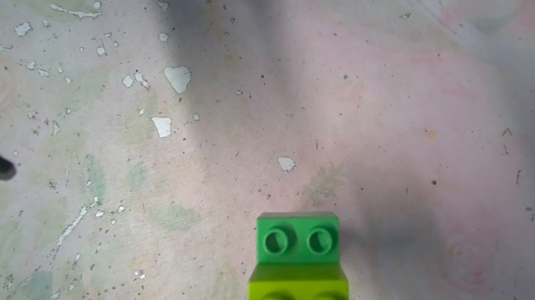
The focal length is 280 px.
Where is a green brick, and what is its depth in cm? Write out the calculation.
Location: (297, 237)
Edges: (257, 238), (338, 237)
Span in pixels = sqrt((338 - 257)^2 + (238 - 237)^2) = 81 px
Real span ≈ 2.8 cm
Depth = focal length * real span / span in pixels = 280 * 2.8 / 81 = 9.7 cm
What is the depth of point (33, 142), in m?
0.21
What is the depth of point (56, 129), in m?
0.21
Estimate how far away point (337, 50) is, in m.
0.22
